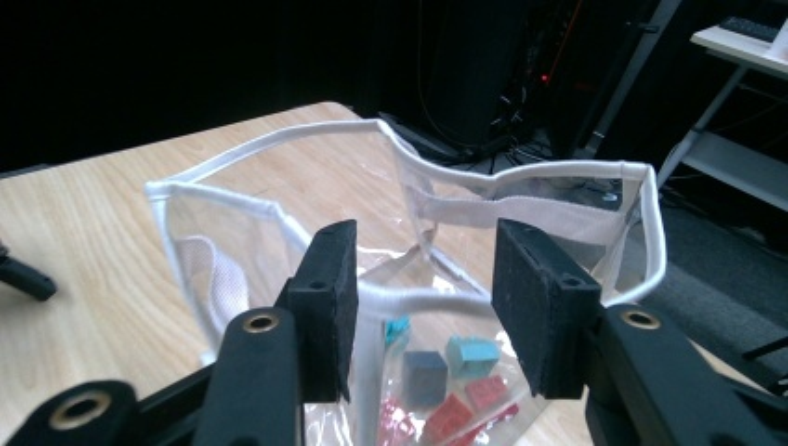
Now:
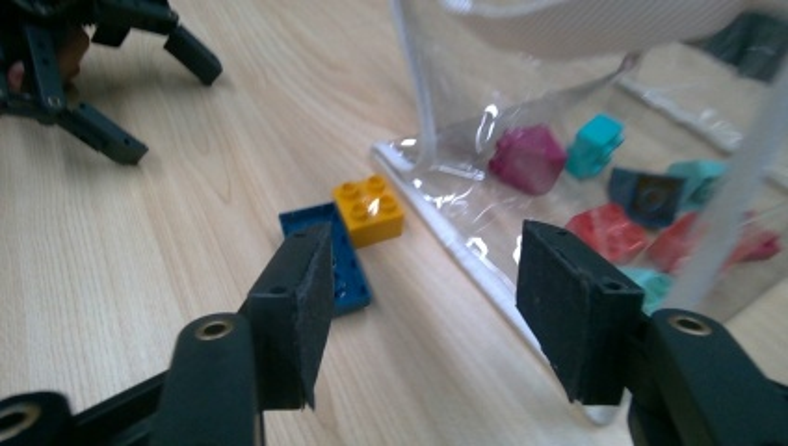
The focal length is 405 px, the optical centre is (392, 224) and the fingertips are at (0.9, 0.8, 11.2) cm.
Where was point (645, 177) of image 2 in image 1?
[420, 369]
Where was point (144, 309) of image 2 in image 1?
out of view
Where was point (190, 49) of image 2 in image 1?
[22, 278]
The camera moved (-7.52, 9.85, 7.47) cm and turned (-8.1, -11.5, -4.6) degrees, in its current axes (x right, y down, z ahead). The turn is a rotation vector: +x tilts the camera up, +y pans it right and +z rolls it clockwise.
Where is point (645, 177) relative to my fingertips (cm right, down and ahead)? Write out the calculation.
In image 1: (420, 369)
Lens distortion: small
Corrected for the turn = (420, 369) rotated by (8.1, 11.5, 4.6) degrees = (492, 315)
Shift in x = 492 - 645 = -153 px
Pixels from centre = 492 - 392 = 100 px
Depth = (focal length * move right - pixels from centre * move ahead) / shift = (405 * (-7.52) - 100 * 7.47) / (-153) = (-3045.6 - 747) / (-153) = -3792.6 / (-153) = 24.8 cm
Right of the camera ~ 15.7 cm
Down from the camera ~ -2.9 cm
Offset = (right, down, depth) - fingertips = (15.7, -2.9, 24.8) - (0.9, 0.8, 11.2) = (14.8, -3.7, 13.6) cm
Between the fingers? no
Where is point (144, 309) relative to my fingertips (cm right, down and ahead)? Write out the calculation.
In image 1: out of view, so can't triangulate
Estimated depth ~ 19.3 cm
Right of the camera ~ -12.0 cm
Down from the camera ~ 4.1 cm
Offset = (right, down, depth) - fingertips = (-12.0, 4.1, 19.3) - (0.9, 0.8, 11.2) = (-12.9, 3.3, 8.1) cm
Between the fingers? no
